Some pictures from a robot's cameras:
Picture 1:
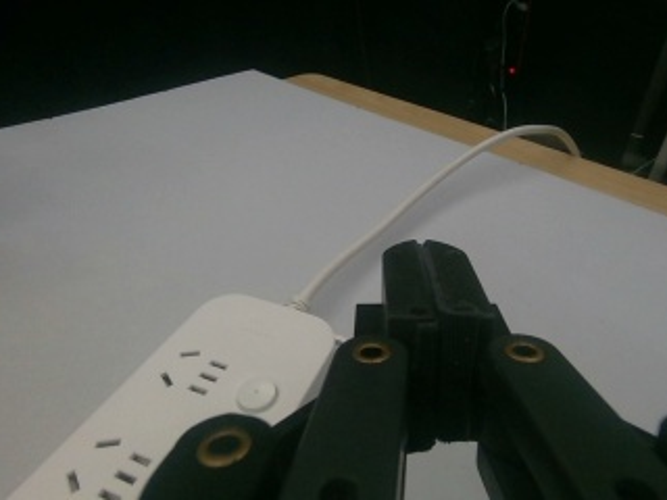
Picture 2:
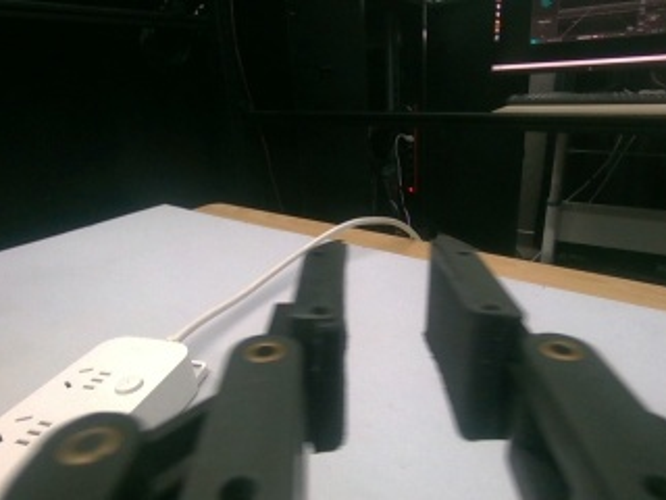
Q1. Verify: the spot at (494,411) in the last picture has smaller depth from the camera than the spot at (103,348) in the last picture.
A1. Yep.

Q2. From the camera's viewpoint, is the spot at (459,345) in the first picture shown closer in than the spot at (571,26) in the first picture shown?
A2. Yep.

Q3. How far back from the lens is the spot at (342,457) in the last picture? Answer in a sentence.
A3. In camera coordinates, the spot at (342,457) in the last picture has a depth of 24.4 cm.

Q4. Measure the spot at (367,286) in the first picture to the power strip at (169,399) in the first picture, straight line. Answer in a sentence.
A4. The distance from the spot at (367,286) in the first picture to the power strip at (169,399) in the first picture is 12.9 cm.

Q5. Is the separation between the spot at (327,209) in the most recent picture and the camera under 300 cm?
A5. Yep.

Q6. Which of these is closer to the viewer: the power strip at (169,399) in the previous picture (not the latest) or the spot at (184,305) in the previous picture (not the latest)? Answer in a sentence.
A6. Looking at the power strip at (169,399) in the previous picture (not the latest) and the spot at (184,305) in the previous picture (not the latest), the camera sits closer to the power strip at (169,399) in the previous picture (not the latest).

